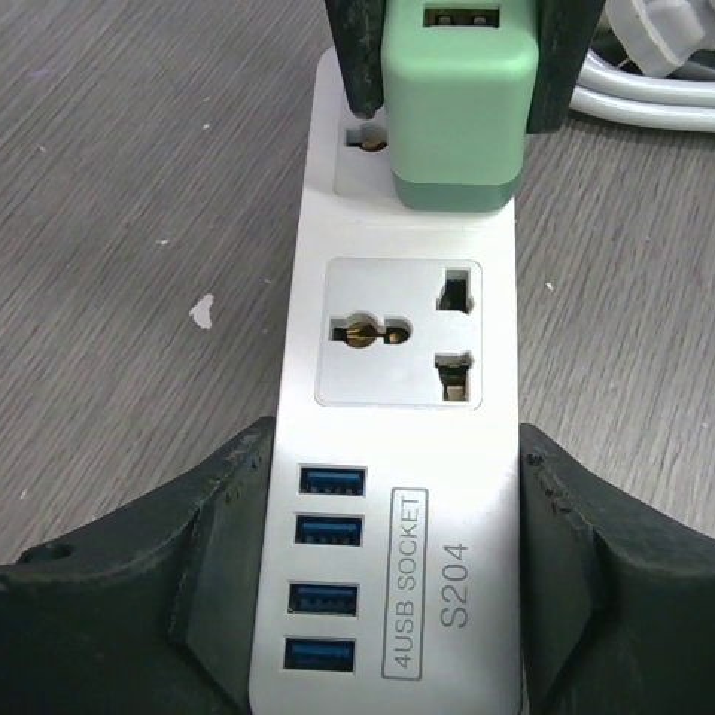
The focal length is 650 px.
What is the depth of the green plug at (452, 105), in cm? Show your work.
Actual span ~ 2.4 cm
Edges: (386, 105), (529, 105)
Span in the image = 529 - 386 = 143 px
Distance = focal length * actual span / span in the image = 650 * 2.4 / 143 = 10.9 cm
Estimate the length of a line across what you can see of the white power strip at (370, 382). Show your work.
Actual span ~ 4.7 cm
Edges: (282, 382), (516, 382)
Span in the image = 516 - 282 = 234 px
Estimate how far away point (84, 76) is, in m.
0.215
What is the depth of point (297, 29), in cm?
22.5
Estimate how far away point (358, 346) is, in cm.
13.4
